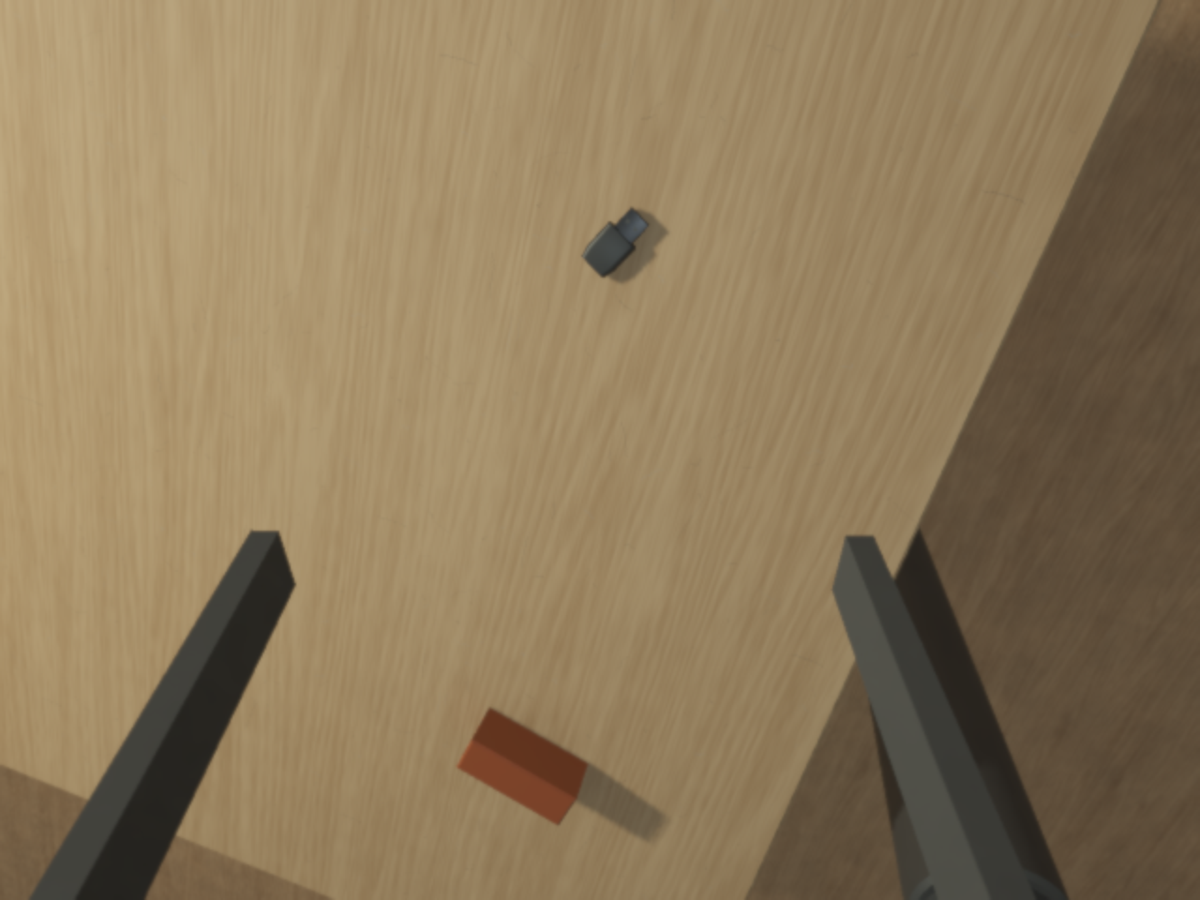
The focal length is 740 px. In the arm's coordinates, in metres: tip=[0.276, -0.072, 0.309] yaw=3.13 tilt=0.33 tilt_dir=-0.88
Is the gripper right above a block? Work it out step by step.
Block: at (524, 765)
Where the gripper would land: (699, 315)
Error right in the picture ≈ -0.088 m
Error up in the picture ≈ -0.272 m
Picture right, in the arm's axes = (cos(yaw), sin(yaw)) = (cos(3.13), sin(3.13)) = (-1.000, 0.012)
Picture up, in the arm's axes = (-sin(yaw), cos(yaw)) = (-0.012, -1.000)
Move = error right × picture right + error up × picture up = -0.088 × (-1.000, 0.012) + (-0.272) × (-0.012, -1.000) = (0.091, 0.271) m
Target = tip + move = (0.276, -0.072) + (0.091, 0.271) = (0.367, 0.199) m
Distance to move = √(0.091² + 0.271²) = 0.286 m
Lined up (within 0.02 m)? 0.286 ≥ 0.02, so no
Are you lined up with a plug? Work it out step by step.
Plug: at (614, 242)
Where the gripper would land: (699, 315)
Error right in the picture ≈ -0.041 m
Error up in the picture ≈ 0.034 m
Picture right, in the arm's axes = (cos(yaw), sin(yaw)) = (cos(3.13), sin(3.13)) = (-1.000, 0.012)
Picture up, in the arm's axes = (-sin(yaw), cos(yaw)) = (-0.012, -1.000)
Move = error right × picture right + error up × picture up = -0.041 × (-1.000, 0.012) + 0.034 × (-0.012, -1.000) = (0.041, -0.034) m
Target = tip + move = (0.276, -0.072) + (0.041, -0.034) = (0.317, -0.106) m
Distance to move = √(0.041² + (-0.034)²) = 0.053 m
Lined up (within 0.02 m)? 0.053 ≥ 0.02, so no
